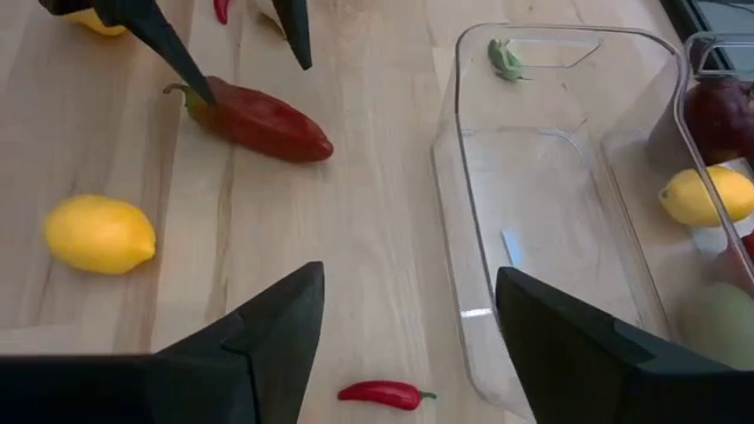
> In gripper-forward terms, how far away is the small red chilli located at (387, 395) from the tips, in centimetres?
9.5 cm
> What's the sideways correction so the jaws line up with the small red chilli located at (387, 395), in centimetres?
0.6 cm to the left
> How much higher or lower than the tool line is the small red chilli located at (387, 395), as seen by the wrist camera, in centimetres?
14.2 cm down
